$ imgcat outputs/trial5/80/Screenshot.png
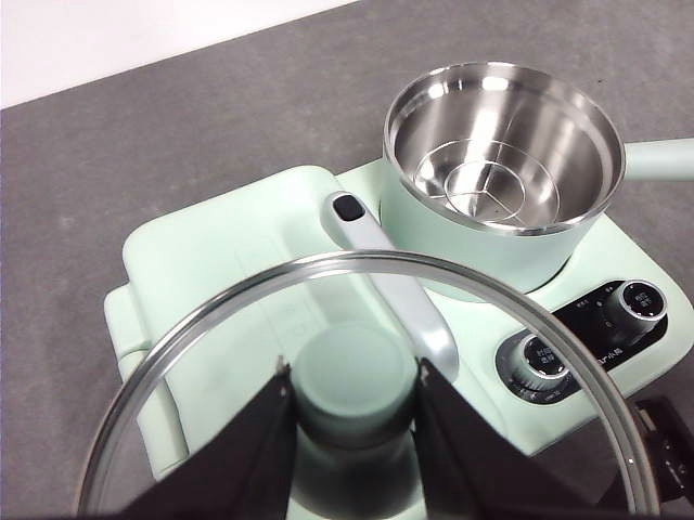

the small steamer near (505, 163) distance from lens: 15.1in.
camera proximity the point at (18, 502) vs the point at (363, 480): The point at (363, 480).
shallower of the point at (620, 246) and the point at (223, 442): The point at (223, 442).
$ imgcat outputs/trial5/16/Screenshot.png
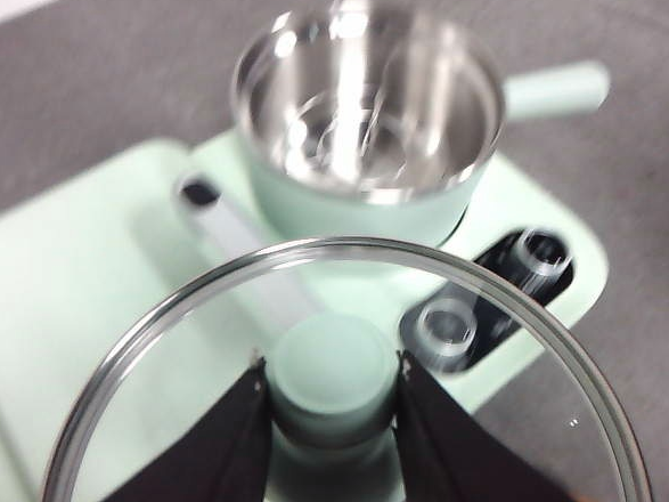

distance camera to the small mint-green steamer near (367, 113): 14.0in.
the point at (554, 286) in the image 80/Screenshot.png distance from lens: 14.3in.
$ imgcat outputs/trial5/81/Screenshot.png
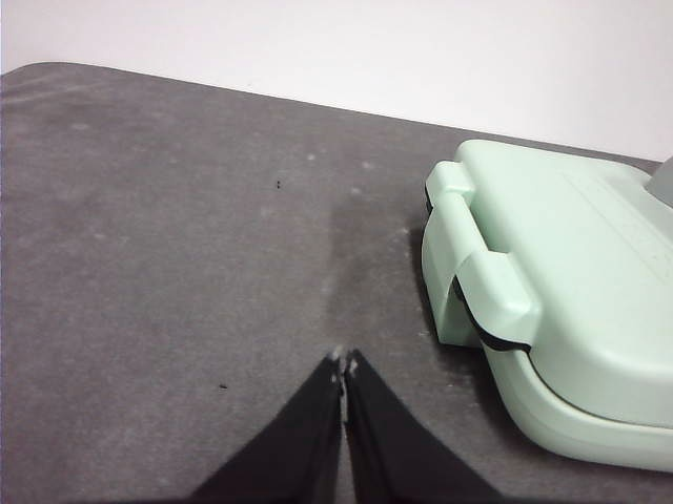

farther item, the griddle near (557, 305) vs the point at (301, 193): The point at (301, 193).
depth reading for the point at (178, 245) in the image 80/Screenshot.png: 13.5in.
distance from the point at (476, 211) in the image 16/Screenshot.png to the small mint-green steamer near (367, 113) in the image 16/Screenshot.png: 4.0in.
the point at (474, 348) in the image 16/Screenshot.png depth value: 11.9in.
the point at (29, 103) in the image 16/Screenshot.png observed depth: 18.5in.
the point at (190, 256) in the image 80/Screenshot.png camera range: 13.3in.
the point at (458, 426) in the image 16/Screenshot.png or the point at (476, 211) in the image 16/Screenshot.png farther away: The point at (476, 211) in the image 16/Screenshot.png.
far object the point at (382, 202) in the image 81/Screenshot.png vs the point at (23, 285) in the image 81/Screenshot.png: The point at (382, 202) in the image 81/Screenshot.png.
